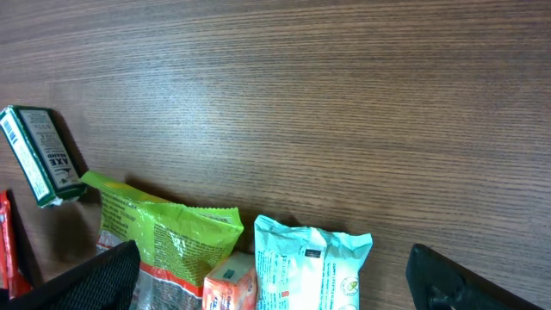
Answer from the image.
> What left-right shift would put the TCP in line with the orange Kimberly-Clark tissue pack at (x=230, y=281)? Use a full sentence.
The side offset from the fingertips to the orange Kimberly-Clark tissue pack at (x=230, y=281) works out to 0.028 m to the left.
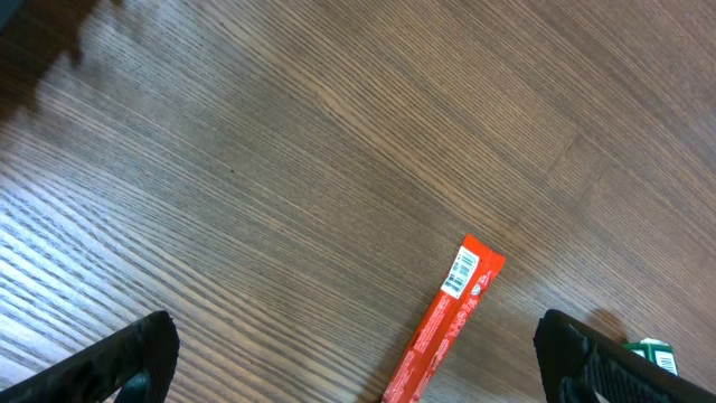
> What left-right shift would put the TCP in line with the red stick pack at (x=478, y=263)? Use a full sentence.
The side offset from the fingertips to the red stick pack at (x=478, y=263) works out to 0.083 m to the right.
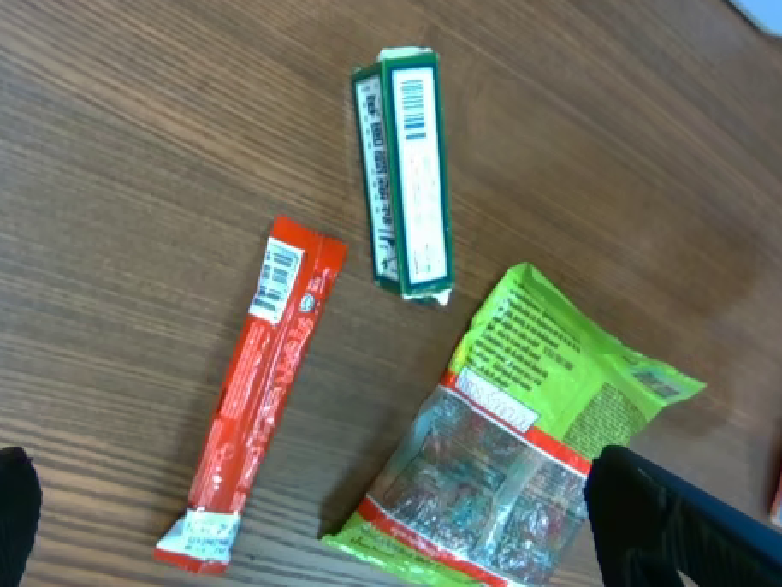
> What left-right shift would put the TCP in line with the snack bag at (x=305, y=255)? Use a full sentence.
The side offset from the fingertips to the snack bag at (x=305, y=255) works out to 0.005 m to the left.
